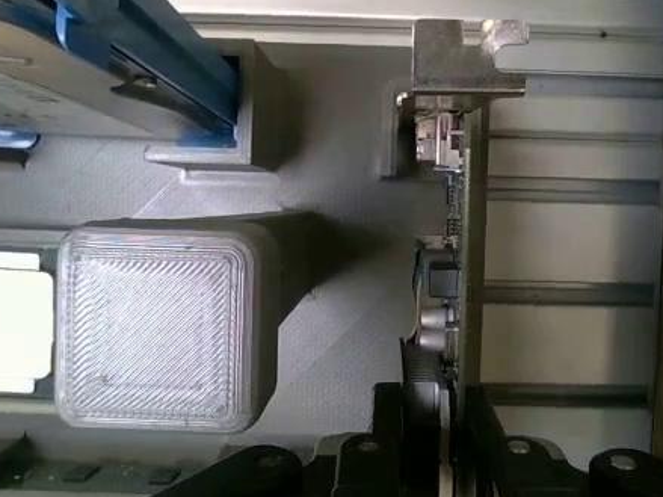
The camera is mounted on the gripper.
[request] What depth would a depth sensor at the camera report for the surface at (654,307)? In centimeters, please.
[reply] 20.5
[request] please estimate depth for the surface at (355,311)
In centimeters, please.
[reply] 22.0
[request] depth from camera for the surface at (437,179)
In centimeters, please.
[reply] 21.3
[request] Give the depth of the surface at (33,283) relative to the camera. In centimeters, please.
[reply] 21.6
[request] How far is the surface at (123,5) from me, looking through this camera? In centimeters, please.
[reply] 10.3
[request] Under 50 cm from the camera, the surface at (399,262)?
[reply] yep
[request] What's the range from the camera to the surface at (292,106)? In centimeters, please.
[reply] 21.8
